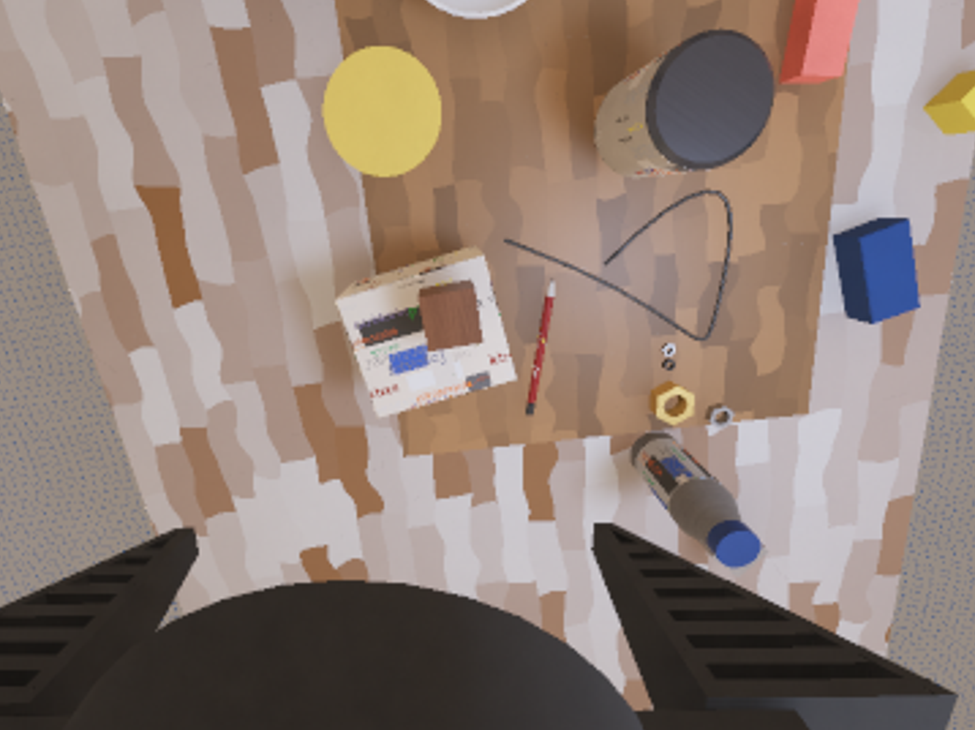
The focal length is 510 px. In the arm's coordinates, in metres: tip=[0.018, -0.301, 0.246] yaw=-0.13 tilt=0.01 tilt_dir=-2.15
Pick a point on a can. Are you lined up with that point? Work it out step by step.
Can: at (687, 107)
Spot straight below the gripper: (420, 318)
Gap right in the picture ≈ 0.158 m
Gap up in the picture ≈ 0.129 m
Picture right, in the arm's axes = (cos(yaw), sin(yaw)) = (cos(-0.13), sin(-0.13)) = (0.992, -0.130)
Picture up, in the arm's axes = (-sin(yaw), cos(yaw)) = (0.130, 0.992)
Move = gap right · picture right + gap up · picture up = 0.158 · (0.992, -0.130) + 0.129 · (0.130, 0.992) = (0.174, 0.107) m
Goal = tip + move = (0.018, -0.301) + (0.174, 0.107) = (0.192, -0.194) m
Distance to move = √(0.174² + 0.107²) = 0.204 m
Lined up (within 0.02 m)? 0.204 ≥ 0.02, so no
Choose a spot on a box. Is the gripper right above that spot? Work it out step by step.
Box: at (401, 336)
Spot straight below the gripper: (420, 318)
Gap right in the picture ≈ -0.013 m
Gap up in the picture ≈ -0.013 m
Picture right, in the arm's axes = (cos(yaw), sin(yaw)) = (cos(-0.13), sin(-0.13)) = (0.992, -0.130)
Picture up, in the arm's axes = (-sin(yaw), cos(yaw)) = (0.130, 0.992)
Move = gap right · picture right + gap up · picture up = -0.013 · (0.992, -0.130) + (-0.013) · (0.130, 0.992) = (-0.015, -0.011) m
Goal = tip + move = (0.018, -0.301) + (-0.015, -0.011) = (0.003, -0.312) m
Distance to move = √((-0.015)² + (-0.011)²) = 0.019 m
Lined up (within 0.02 m)? 0.019 < 0.02, so yes
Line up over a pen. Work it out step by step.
Pen: at (540, 350)
Spot straight below the gripper: (420, 318)
Gap right in the picture ≈ 0.102 m
Gap up in the picture ≈ -0.045 m
Picture right, in the arm's axes = (cos(yaw), sin(yaw)) = (cos(-0.13), sin(-0.13)) = (0.992, -0.130)
Picture up, in the arm's axes = (-sin(yaw), cos(yaw)) = (0.130, 0.992)
Move = gap right · picture right + gap up · picture up = 0.102 · (0.992, -0.130) + (-0.045) · (0.130, 0.992) = (0.095, -0.058) m
Goal = tip + move = (0.018, -0.301) + (0.095, -0.058) = (0.113, -0.359) m
Distance to move = √(0.095² + (-0.058)²) = 0.111 m
Already lined up (within 0.02 m)? 0.111 ≥ 0.02, so no
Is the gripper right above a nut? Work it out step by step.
Nut: at (676, 409)
Spot straight below the gripper: (420, 318)
Gap right in the picture ≈ 0.228 m
Gap up in the picture ≈ -0.103 m
Picture right, in the arm's axes = (cos(yaw), sin(yaw)) = (cos(-0.13), sin(-0.13)) = (0.992, -0.130)
Picture up, in the arm's axes = (-sin(yaw), cos(yaw)) = (0.130, 0.992)
Move = gap right · picture right + gap up · picture up = 0.228 · (0.992, -0.130) + (-0.103) · (0.130, 0.992) = (0.213, -0.132) m
Goal = tip + move = (0.018, -0.301) + (0.213, -0.132) = (0.231, -0.433) m
Distance to move = √(0.213² + (-0.132)²) = 0.251 m
Lined up (within 0.02 m)? 0.251 ≥ 0.02, so no
